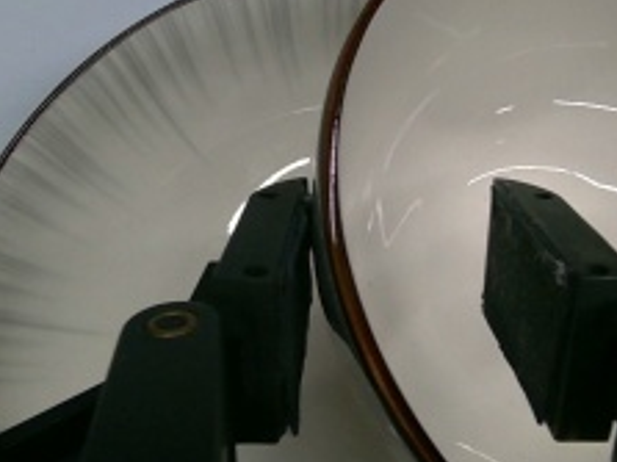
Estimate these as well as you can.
- From the camera's viewpoint, is pixel 6,1 closer in than the plate @ 123,175? (Y/N)
= N.
- Length of the straight line joining the plate @ 123,175 and pixel 316,87 in centimeters? Just the number.
= 5.1
- Determine the distance from pixel 59,355 to pixel 457,231. (in centimeters) Just the number.
= 9.3
- Compute the depth of pixel 457,231 in camera coordinates. (in centimeters) Just the number.
= 14.7
- I'd like to know which is nearer the camera: pixel 45,402 or pixel 316,87.
= pixel 45,402
- Is pixel 178,123 less than 20 centimetres from the camera? (Y/N)
= Y.
- Tell me the distance between the camera and pixel 59,355. (in centimeters) Just the number.
= 12.6
